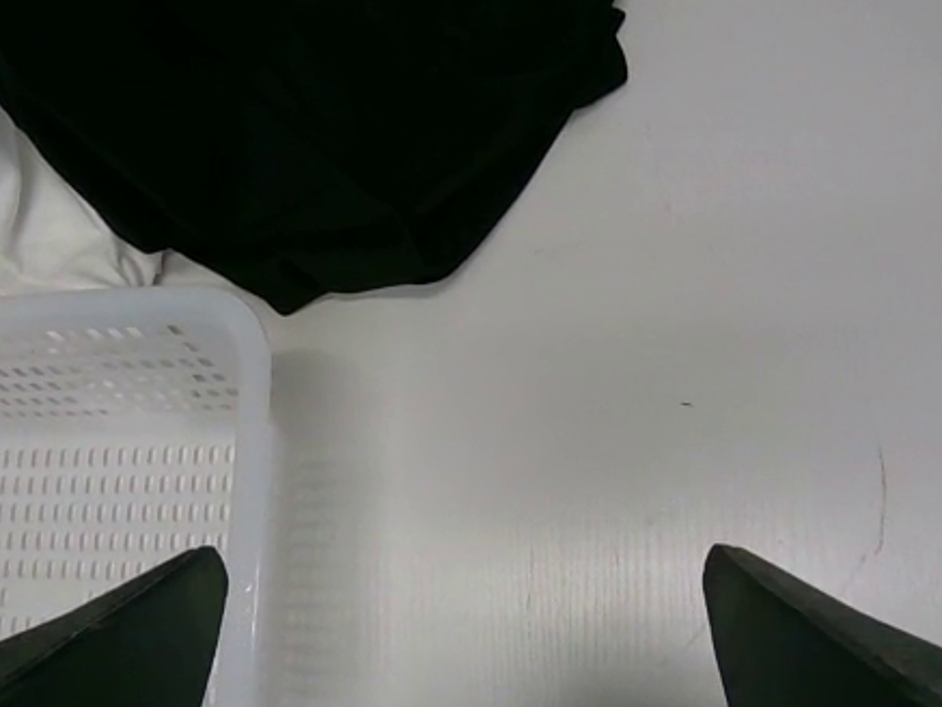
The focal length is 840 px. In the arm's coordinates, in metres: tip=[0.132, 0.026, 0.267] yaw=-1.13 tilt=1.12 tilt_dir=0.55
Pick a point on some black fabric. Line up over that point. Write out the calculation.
Black fabric: pixel (315, 119)
Where the gripper would land: (584, 625)
Gap right in the image ~ -0.133 m
Gap up in the image ~ 0.265 m
Image right, in the arm's axes = (cos(yaw), sin(yaw)) = (cos(-1.13), sin(-1.13)) = (0.427, -0.904)
Image up, in the arm's axes = (-sin(yaw), cos(yaw)) = (0.904, 0.427)
Move = gap right * image right + gap up * image up = -0.133 * (0.427, -0.904) + 0.265 * (0.904, 0.427) = (0.183, 0.233) m
Target = tip + move = (0.132, 0.026) + (0.183, 0.233) = (0.315, 0.259) m
Distance to move = sqrt(0.183**2 + 0.233**2) = 0.296 m
Already lined up (within 0.02 m)? 0.296 >= 0.02, so no
